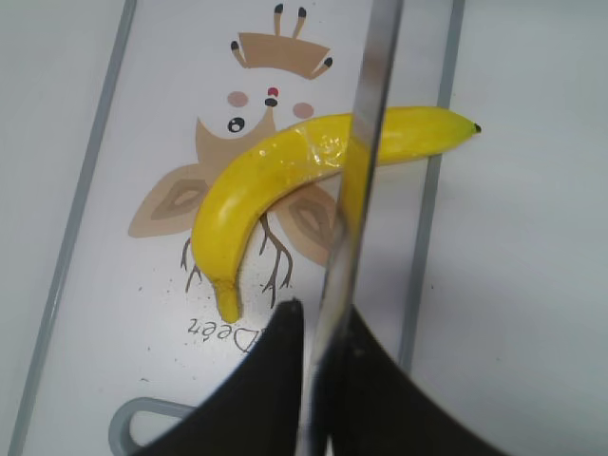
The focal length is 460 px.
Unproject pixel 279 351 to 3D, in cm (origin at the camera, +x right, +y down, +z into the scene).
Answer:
(-0.5, 2.7, 9.1)

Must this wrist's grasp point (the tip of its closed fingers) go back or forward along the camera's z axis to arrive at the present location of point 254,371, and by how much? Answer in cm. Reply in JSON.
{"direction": "back", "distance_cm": 3.6}

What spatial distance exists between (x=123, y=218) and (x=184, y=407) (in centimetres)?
12.0

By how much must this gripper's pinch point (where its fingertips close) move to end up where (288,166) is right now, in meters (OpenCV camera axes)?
(-0.013, -0.060, 0.146)

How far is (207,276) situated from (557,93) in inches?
9.84

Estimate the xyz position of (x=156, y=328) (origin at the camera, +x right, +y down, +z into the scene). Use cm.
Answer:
(-9.1, 6.9, 28.5)

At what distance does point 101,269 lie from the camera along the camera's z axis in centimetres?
29.1

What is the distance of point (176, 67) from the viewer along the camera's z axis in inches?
12.11

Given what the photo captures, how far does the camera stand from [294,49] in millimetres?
309

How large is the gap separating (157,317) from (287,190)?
0.368 feet

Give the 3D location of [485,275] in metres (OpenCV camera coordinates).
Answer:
(0.111, 0.038, 0.291)

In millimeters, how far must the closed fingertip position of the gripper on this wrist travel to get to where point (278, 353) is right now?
32

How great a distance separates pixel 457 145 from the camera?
284mm

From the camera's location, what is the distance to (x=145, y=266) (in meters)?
0.290

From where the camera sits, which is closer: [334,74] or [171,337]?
[171,337]

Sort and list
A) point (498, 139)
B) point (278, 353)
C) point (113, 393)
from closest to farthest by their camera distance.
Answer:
point (278, 353)
point (113, 393)
point (498, 139)

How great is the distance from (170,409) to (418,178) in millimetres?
207

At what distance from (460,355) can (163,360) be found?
179mm

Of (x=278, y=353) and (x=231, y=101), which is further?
(x=231, y=101)

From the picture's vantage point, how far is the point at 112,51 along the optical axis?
310 millimetres

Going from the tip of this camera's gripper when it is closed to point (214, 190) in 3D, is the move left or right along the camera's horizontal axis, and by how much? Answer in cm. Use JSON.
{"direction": "left", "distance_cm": 5.5}

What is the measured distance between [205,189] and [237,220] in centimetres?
4.5

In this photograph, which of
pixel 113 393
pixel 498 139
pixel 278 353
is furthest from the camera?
pixel 498 139

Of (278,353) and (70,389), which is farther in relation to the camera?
(70,389)

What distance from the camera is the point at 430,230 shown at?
0.293 meters

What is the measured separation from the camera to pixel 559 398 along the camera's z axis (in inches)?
11.08

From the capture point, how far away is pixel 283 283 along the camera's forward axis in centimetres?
28.7
